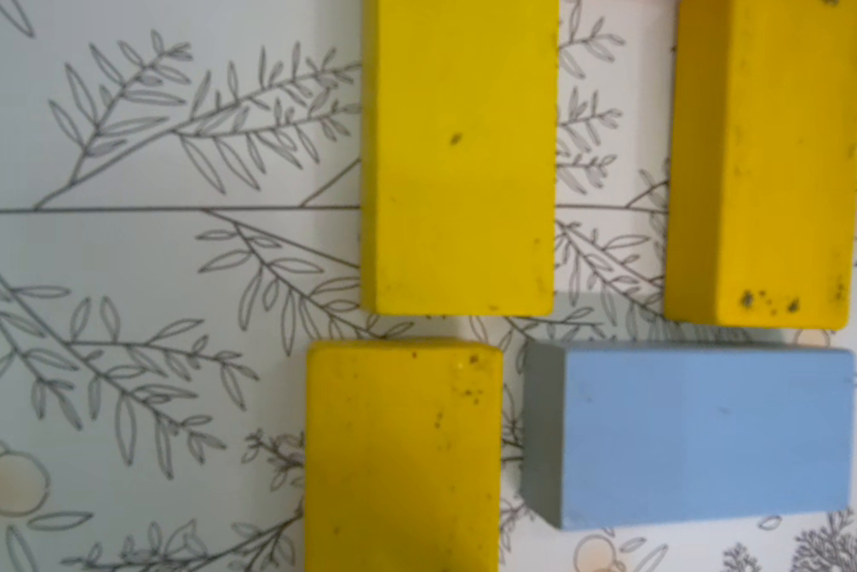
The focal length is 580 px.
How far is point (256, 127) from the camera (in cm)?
9.5
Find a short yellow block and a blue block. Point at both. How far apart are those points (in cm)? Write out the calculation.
Short yellow block: pixel (770, 29), depth: about 10.0 cm
Blue block: pixel (663, 430), depth: about 9.8 cm
Difference across the image: about 6.8 cm
Depth difference = 10.0 - 9.8 = 0.2 cm
Total distance = sqrt(difference across the image^2 + depth difference^2) = sqrt(6.8^2 + 0.2^2) = 6.8 cm
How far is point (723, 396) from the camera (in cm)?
10.1
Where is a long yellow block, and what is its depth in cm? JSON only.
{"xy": [401, 519], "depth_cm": 8.5}
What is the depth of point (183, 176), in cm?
9.2
